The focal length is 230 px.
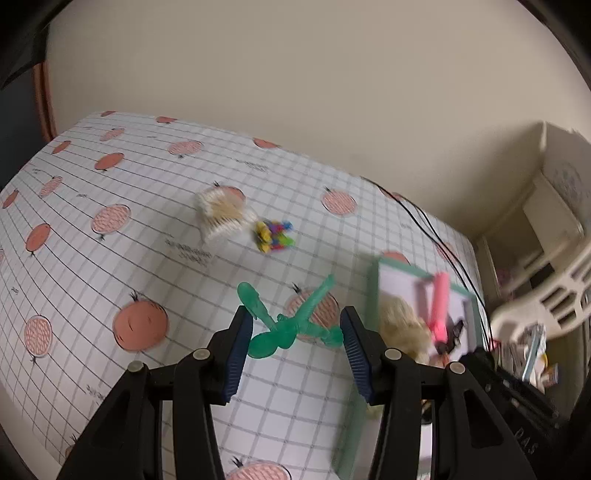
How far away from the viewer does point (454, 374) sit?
2.27 inches

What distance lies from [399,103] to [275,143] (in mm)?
274

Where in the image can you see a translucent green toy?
[259, 301]

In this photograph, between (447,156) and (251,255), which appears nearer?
(251,255)

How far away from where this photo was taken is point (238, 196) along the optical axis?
1.113 feet

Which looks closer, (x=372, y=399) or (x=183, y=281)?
(x=372, y=399)

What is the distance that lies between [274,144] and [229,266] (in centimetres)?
30.5

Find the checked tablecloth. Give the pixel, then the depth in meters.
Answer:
[111,266], 0.227 meters

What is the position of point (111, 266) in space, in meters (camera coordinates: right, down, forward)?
(-0.239, 0.018, 0.227)

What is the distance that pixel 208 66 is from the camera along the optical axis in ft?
1.049

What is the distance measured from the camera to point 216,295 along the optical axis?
24.6 centimetres

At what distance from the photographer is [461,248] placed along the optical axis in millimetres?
406

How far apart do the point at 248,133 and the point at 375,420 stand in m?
0.541

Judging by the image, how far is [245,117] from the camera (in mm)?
407

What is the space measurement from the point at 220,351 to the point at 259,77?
0.461 metres

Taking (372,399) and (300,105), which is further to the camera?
(300,105)

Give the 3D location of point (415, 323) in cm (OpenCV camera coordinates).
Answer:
(14.4, 8.4, 23.4)

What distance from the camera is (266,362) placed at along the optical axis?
8.56 inches

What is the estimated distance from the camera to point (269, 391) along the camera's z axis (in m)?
0.200
